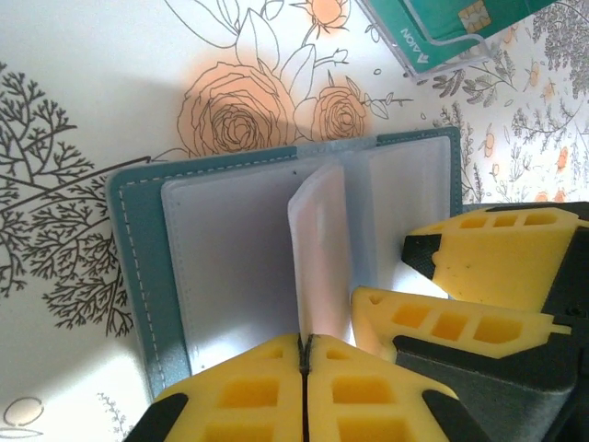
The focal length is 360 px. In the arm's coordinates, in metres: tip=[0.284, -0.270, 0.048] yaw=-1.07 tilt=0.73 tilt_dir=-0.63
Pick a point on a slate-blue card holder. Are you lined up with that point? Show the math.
Slate-blue card holder: pixel (138, 249)
Where the gripper would land if it went straight down: (259, 324)
Gap right in the picture ≈ -0.033 m
Gap up in the picture ≈ 0.029 m
Picture right, in the arm's axes = (cos(yaw), sin(yaw)) = (cos(-1.07), sin(-1.07)) = (0.480, -0.877)
Picture up, in the arm's axes = (-sin(yaw), cos(yaw)) = (0.877, 0.480)
Move = gap right × picture right + gap up × picture up = -0.033 × (0.480, -0.877) + 0.029 × (0.877, 0.480) = (0.010, 0.043) m
Target = tip + move = (0.284, -0.270) + (0.010, 0.043) = (0.294, -0.227) m
Distance to move = √(0.010² + 0.043²) = 0.044 m
Lined up (within 0.02 m)? 0.044 ≥ 0.02, so no
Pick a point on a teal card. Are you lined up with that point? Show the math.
Teal card: pixel (451, 23)
Where the gripper would land if it went straight down: (259, 324)
Gap right in the picture ≈ 0.079 m
Gap up in the picture ≈ 0.099 m
Picture right, in the arm's axes = (cos(yaw), sin(yaw)) = (cos(-1.07), sin(-1.07)) = (0.480, -0.877)
Picture up, in the arm's axes = (-sin(yaw), cos(yaw)) = (0.877, 0.480)
Move = gap right × picture right + gap up × picture up = 0.079 × (0.480, -0.877) + 0.099 × (0.877, 0.480) = (0.125, -0.022) m
Target = tip + move = (0.284, -0.270) + (0.125, -0.022) = (0.409, -0.292) m
Distance to move = √(0.125² + (-0.022)²) = 0.127 m
Lined up (within 0.02 m)? 0.127 ≥ 0.02, so no
